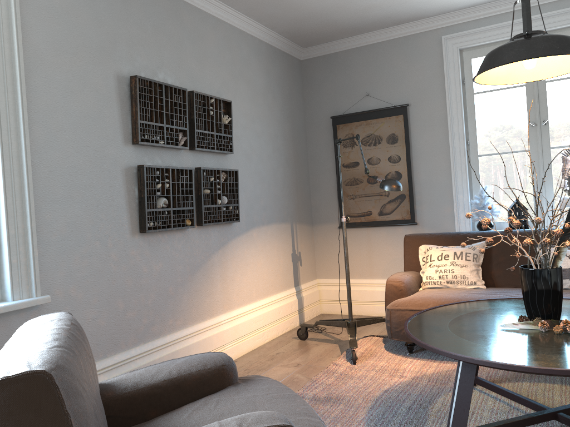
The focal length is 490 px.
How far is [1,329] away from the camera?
7.37 ft

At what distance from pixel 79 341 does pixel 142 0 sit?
2395 millimetres

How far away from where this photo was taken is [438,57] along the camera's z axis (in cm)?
450

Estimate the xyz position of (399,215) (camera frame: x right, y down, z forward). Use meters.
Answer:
(1.09, 0.05, 4.69)

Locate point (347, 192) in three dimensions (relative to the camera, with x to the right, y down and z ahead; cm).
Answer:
(62, -18, 493)

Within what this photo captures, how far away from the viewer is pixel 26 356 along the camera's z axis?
121cm

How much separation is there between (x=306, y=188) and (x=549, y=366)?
138 inches

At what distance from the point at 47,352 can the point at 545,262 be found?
2088mm

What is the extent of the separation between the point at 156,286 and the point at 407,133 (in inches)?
108

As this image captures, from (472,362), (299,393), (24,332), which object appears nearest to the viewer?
(24,332)

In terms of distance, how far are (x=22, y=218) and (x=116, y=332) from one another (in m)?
0.86

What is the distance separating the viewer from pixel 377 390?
9.35ft

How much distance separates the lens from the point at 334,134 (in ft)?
16.3

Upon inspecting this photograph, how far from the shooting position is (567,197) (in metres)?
3.90

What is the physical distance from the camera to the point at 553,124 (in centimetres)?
412

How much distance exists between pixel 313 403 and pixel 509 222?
141cm

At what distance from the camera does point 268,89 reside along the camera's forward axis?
452 centimetres

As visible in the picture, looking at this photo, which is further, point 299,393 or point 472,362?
point 299,393

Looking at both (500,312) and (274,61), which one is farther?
(274,61)

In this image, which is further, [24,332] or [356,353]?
[356,353]

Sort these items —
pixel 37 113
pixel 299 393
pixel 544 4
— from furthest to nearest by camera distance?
1. pixel 544 4
2. pixel 299 393
3. pixel 37 113

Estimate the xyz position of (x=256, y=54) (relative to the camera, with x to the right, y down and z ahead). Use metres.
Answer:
(-0.25, -1.38, 4.37)

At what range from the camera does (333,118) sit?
4.97 m
